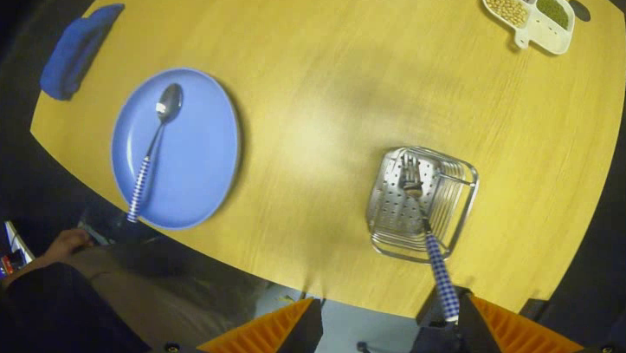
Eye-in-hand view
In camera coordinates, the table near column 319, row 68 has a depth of 31.1 centimetres.
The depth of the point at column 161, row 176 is 33.9 centimetres.
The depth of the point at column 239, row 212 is 33.6 centimetres.
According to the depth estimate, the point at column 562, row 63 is 26.0 centimetres from the camera.
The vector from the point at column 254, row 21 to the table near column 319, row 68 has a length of 12.9 centimetres.
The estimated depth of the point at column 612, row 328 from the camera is 23.3 centimetres.
